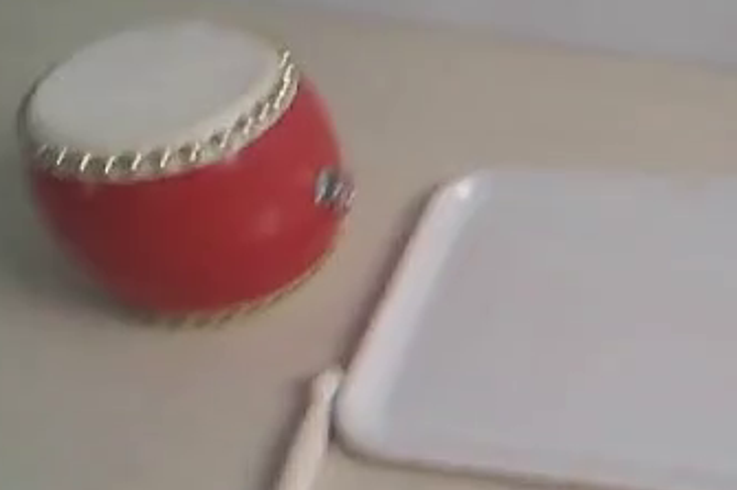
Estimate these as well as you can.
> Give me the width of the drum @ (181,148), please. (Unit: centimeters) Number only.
13.1
